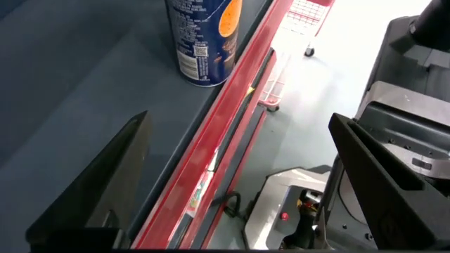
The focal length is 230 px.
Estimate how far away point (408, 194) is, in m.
0.08
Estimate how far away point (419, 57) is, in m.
0.45
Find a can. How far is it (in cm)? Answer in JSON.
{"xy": [204, 18], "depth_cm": 18.1}
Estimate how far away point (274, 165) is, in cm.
123.8
